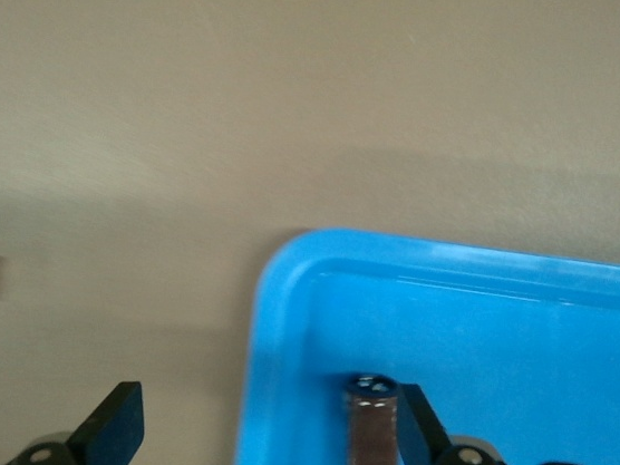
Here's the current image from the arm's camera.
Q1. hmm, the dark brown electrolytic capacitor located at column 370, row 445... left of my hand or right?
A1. right

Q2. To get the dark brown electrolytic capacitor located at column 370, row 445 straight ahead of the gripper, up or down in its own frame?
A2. down

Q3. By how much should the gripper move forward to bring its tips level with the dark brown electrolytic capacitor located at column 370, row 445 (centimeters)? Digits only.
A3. 3.4

